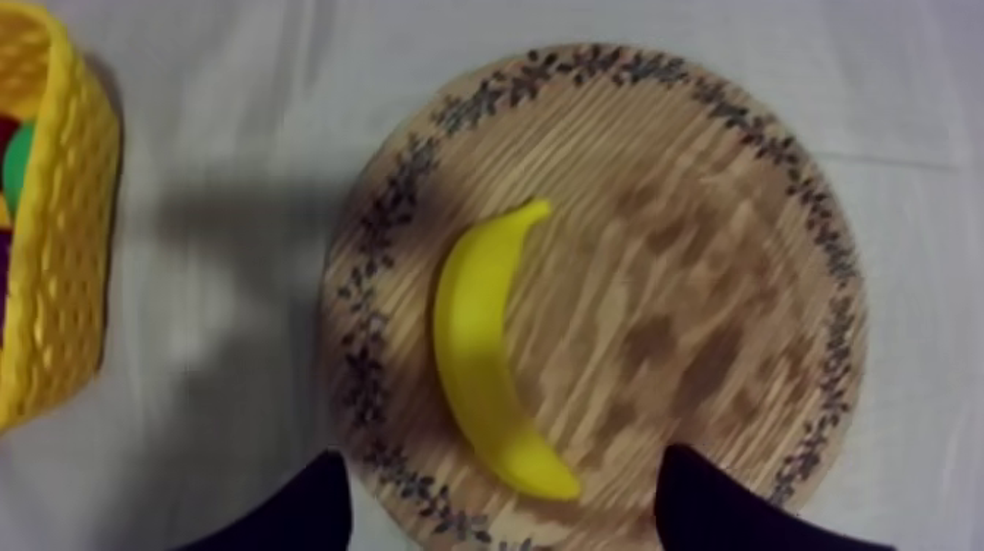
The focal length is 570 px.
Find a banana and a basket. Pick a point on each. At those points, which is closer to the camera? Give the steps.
Banana: at (514, 450), depth ≈ 29.9 cm
Basket: at (53, 94), depth ≈ 19.9 cm
Comparison: 19.9 < 29.9
Answer: basket
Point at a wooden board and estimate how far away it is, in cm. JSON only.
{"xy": [684, 326], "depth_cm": 31.3}
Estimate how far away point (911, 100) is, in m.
0.344
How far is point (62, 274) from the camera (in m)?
0.225
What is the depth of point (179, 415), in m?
0.301
